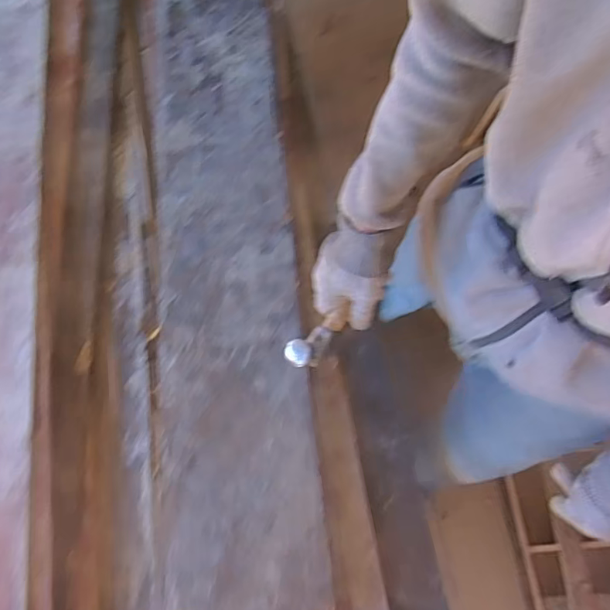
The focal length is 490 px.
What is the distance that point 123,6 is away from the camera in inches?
48.81

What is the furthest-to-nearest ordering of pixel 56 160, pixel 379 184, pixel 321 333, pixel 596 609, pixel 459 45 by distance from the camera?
pixel 596 609, pixel 56 160, pixel 321 333, pixel 379 184, pixel 459 45

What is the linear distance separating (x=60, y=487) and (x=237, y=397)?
1.102ft

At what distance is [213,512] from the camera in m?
0.805

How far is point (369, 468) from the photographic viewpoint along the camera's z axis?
903 millimetres

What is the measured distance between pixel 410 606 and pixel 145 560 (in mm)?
429

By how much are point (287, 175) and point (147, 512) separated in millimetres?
688

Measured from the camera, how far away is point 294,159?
3.382 feet

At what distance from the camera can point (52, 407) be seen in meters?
0.823

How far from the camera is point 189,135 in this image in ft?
3.429

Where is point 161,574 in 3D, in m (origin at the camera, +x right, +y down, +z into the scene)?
(-0.230, 0.424, 0.768)

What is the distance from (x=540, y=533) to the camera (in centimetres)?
136.6

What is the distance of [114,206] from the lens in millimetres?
1006

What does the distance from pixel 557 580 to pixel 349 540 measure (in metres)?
0.780

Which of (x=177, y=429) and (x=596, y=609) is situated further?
(x=596, y=609)

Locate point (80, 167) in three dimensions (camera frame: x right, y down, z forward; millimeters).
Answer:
(-482, -294, 982)

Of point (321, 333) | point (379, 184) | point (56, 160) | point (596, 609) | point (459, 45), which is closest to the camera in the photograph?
point (459, 45)

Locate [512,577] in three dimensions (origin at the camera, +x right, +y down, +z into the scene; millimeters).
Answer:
(502, 675, 1350)

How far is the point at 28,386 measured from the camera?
0.807m

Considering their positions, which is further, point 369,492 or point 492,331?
point 369,492

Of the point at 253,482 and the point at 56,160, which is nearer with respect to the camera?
the point at 253,482

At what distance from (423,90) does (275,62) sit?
2.557ft

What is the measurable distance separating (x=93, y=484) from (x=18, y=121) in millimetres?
774
